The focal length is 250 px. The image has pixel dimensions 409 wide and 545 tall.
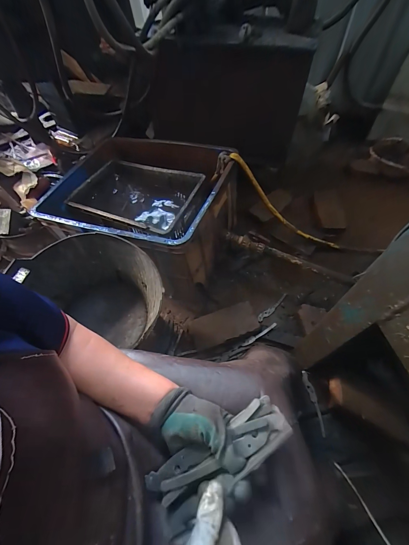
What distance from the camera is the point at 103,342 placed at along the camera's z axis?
0.376 m

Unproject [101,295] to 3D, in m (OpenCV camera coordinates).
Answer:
(-0.365, 0.079, 0.885)

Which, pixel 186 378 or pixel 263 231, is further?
pixel 263 231

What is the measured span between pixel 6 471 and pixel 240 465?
0.242 m

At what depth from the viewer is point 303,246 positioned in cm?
115.9

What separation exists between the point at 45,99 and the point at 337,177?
77.54 inches

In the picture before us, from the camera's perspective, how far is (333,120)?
1791 millimetres

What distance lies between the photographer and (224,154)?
37.15 inches

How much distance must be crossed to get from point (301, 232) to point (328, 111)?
3.938 ft

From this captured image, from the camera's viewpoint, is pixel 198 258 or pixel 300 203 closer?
pixel 198 258

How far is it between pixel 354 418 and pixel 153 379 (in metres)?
0.644

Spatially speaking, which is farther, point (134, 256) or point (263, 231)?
point (263, 231)

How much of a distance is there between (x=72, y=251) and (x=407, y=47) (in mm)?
2017

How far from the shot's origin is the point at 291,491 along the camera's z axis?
31.3 centimetres

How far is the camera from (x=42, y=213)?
0.868 meters

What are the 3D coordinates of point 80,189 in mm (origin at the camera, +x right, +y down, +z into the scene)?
(-525, -351, 1060)

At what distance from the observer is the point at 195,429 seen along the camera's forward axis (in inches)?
12.40

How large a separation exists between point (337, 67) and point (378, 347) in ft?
5.580

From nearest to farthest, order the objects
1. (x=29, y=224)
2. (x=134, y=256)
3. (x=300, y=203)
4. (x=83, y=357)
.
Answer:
(x=83, y=357), (x=134, y=256), (x=29, y=224), (x=300, y=203)

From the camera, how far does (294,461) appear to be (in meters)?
0.336

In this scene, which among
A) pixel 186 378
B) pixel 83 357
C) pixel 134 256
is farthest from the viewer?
pixel 134 256

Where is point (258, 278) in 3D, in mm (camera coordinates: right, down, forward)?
(232, 27, 1077)

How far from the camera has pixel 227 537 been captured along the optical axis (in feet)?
0.803
